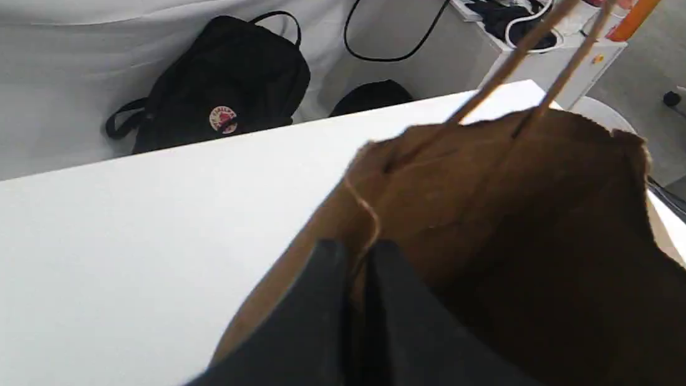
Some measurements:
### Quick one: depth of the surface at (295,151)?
0.542 metres

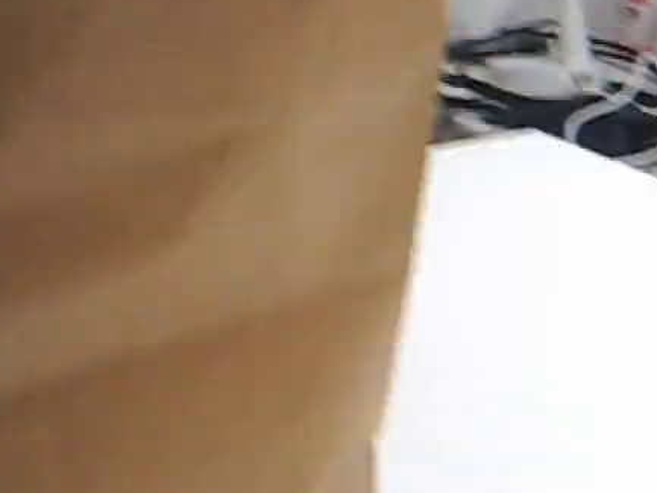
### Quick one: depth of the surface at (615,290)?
0.755 metres

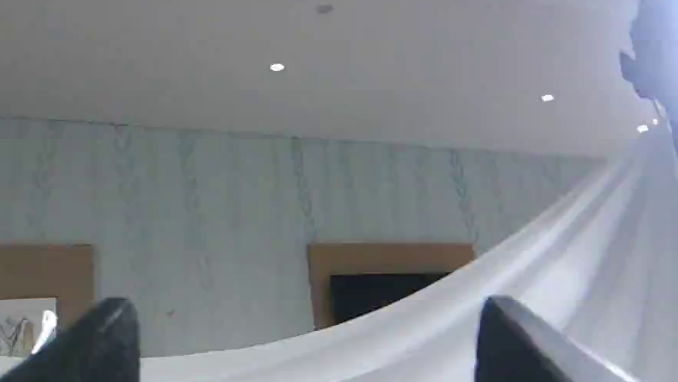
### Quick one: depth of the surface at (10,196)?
4.321 metres

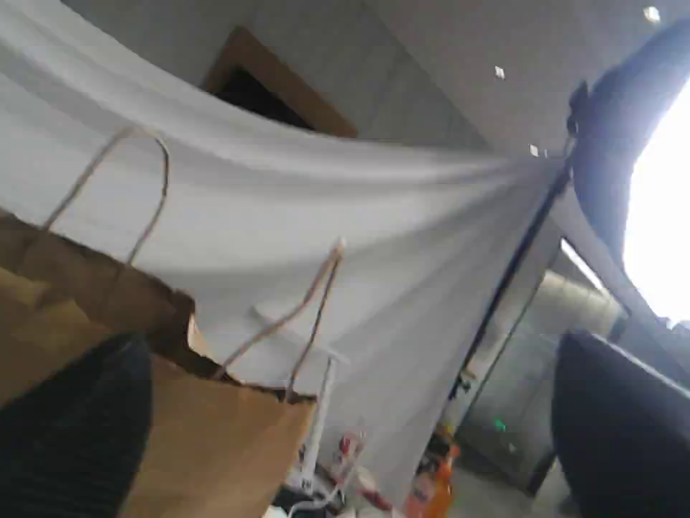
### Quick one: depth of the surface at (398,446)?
2.001 metres

